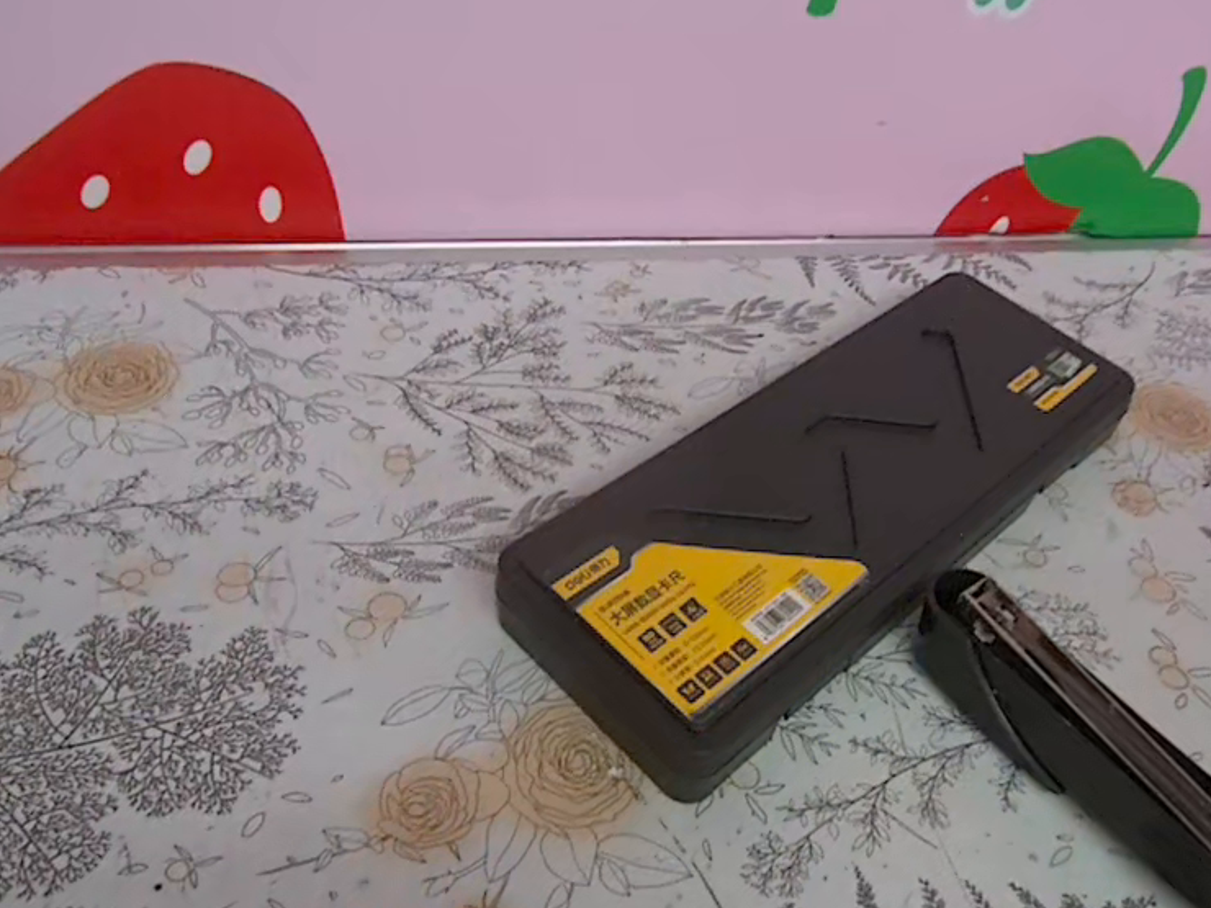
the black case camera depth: 38.1 centimetres.
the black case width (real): 9.1 centimetres.
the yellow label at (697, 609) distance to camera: 32.1 centimetres.
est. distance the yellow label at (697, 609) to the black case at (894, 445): 10.4 centimetres.
